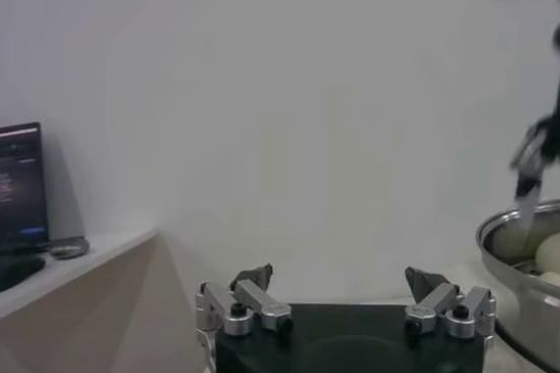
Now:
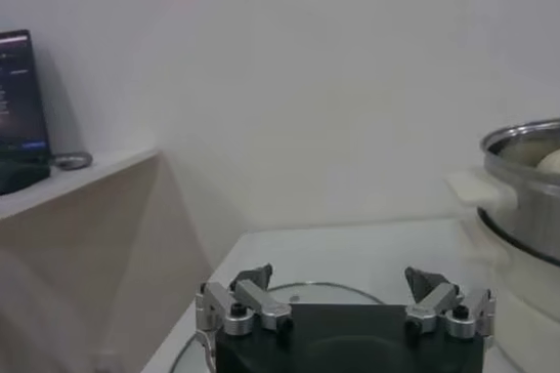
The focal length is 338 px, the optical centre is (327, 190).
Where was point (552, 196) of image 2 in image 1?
[552, 305]
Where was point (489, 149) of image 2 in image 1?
[485, 241]
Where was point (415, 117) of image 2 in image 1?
[410, 192]
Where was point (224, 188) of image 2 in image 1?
[222, 266]
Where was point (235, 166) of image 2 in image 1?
[233, 245]
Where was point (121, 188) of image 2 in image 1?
[117, 269]
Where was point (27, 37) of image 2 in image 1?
[37, 129]
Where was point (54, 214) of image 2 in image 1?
[47, 298]
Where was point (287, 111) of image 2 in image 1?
[284, 190]
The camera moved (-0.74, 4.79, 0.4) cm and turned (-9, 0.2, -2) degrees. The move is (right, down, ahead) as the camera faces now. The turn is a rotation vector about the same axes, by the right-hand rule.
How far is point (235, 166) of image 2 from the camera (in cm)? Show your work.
Same point in image 1: (233, 245)
Lens distortion: small
Without the rotation = (233, 245) rotated by (9, -0.2, 2) degrees = (232, 188)
Disparity in y = 188 - 166 = 22 px
Pixels from centre = 188 - 190 = -2 px
Depth = (focal length · move down - pixels from centre · move ahead) / disparity = (338 · 4.79 - (-2) · 0.4) / 22 = (1619.02 - (-0.8)) / 22 = 1619.82 / 22 = 73.6 cm
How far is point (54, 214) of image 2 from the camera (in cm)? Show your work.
Same point in image 1: (47, 298)
Lens distortion: small
Without the rotation = (47, 298) rotated by (9, -0.2, 2) degrees = (52, 233)
Disparity in y = 233 - 214 = 19 px
Pixels from centre = 233 - 190 = 43 px
Depth = (focal length · move down - pixels from centre · move ahead) / disparity = (338 · 4.79 - 43 · 0.4) / 19 = (1619.02 - 17.2) / 19 = 1601.82 / 19 = 84.3 cm
